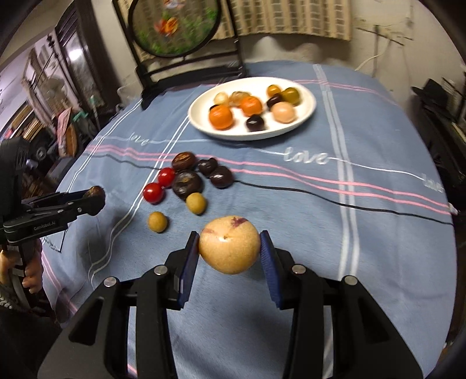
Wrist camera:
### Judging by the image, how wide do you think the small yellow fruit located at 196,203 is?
Just about 24 millimeters.

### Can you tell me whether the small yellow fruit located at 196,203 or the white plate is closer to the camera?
The small yellow fruit is nearer the lens.

